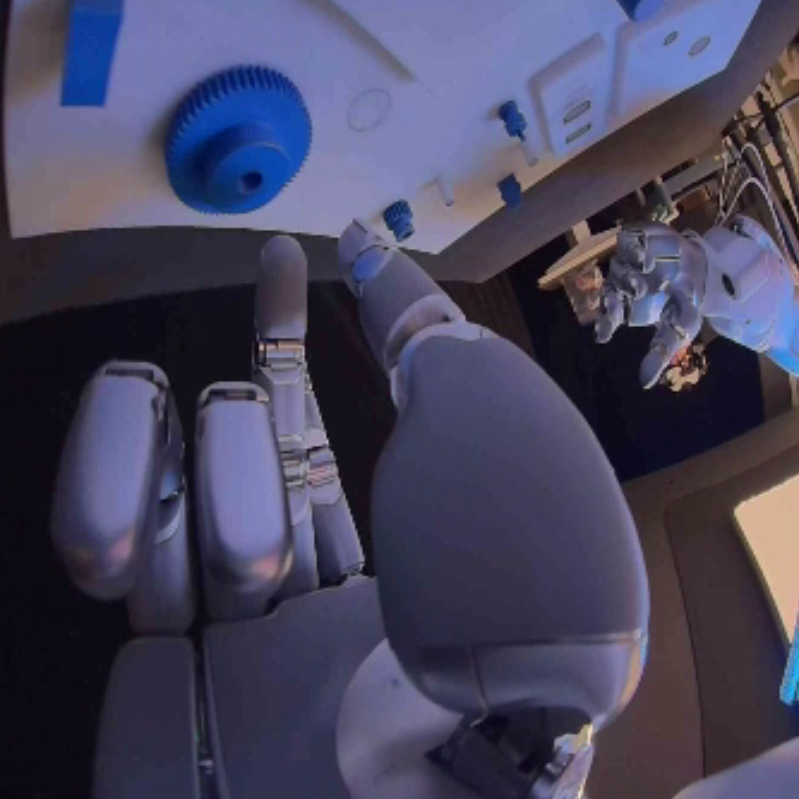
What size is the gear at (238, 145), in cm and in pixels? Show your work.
Physical size ≈ 4.9 cm
Edge pixels: (238, 68), (238, 214)
Size in pixels = 214 - 68 = 146 px
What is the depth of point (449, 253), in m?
0.42
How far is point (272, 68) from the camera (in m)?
0.09
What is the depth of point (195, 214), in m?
0.14
